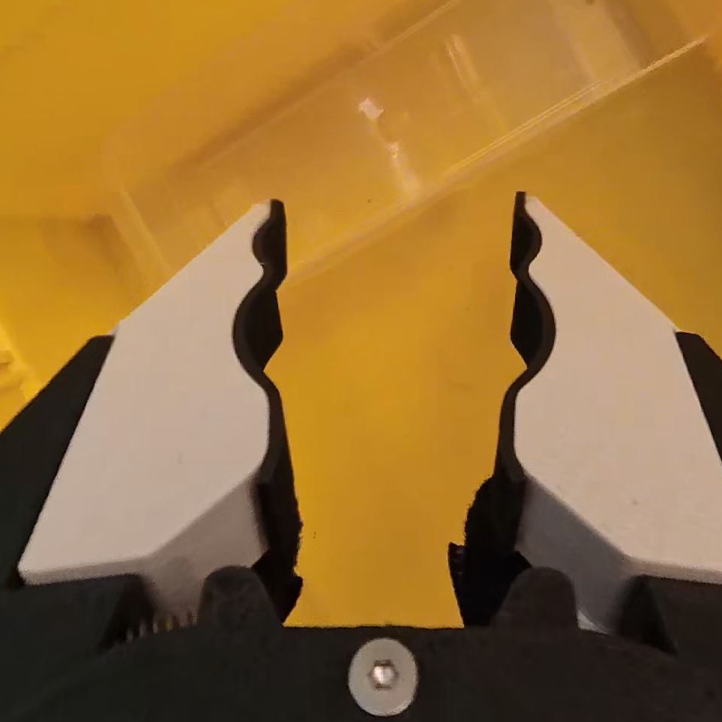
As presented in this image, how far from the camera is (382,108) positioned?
169mm

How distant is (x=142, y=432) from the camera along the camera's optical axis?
0.082 meters

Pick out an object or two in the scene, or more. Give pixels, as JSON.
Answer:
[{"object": "clear plastic drawer", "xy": [430, 105]}]

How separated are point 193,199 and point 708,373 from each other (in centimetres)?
15.7

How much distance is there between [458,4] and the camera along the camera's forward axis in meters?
0.156

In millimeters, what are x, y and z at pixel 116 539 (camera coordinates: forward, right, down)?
(71, -26, 17)

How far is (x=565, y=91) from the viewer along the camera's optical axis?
6.11 inches

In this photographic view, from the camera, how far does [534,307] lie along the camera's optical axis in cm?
9.8

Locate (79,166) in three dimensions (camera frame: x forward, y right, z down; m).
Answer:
(0.163, -0.076, -0.055)

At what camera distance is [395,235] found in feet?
0.582

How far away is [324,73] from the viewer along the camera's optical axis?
0.169m

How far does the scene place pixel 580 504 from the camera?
0.070 meters

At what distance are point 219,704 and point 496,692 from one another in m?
0.022
